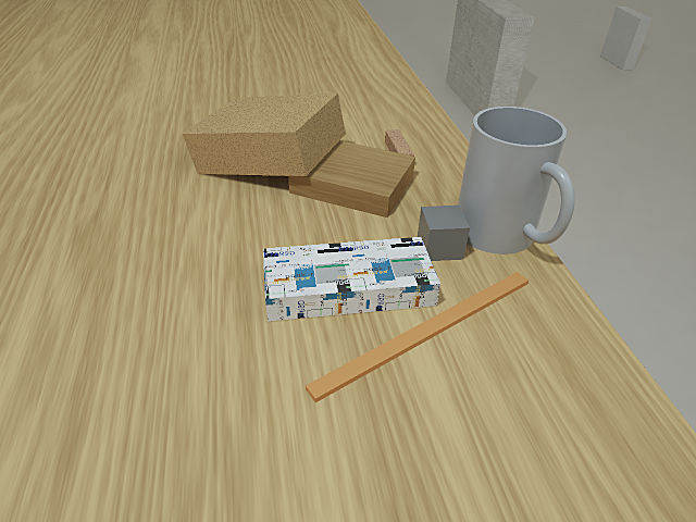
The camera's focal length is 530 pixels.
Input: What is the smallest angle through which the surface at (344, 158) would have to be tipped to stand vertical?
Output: 90 degrees.
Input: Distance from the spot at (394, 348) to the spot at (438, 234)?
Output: 12 cm.
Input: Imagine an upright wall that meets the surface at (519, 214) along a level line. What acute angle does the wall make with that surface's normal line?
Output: 90 degrees.
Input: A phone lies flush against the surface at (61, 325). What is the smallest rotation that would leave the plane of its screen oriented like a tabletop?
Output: 0 degrees.
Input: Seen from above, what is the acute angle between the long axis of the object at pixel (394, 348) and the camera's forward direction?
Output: 54 degrees.
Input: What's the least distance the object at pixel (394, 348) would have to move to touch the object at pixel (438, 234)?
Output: 4 cm.
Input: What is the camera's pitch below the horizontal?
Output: 40 degrees.
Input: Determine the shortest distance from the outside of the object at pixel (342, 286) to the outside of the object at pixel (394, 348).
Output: 1 cm.
